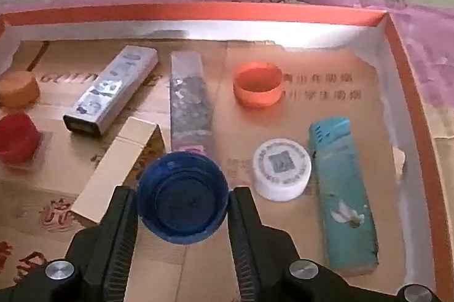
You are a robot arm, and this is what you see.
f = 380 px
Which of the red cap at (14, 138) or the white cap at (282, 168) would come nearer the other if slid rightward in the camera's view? The red cap
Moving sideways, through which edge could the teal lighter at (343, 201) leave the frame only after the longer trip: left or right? Left
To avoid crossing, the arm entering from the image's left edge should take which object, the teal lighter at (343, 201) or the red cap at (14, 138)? The red cap
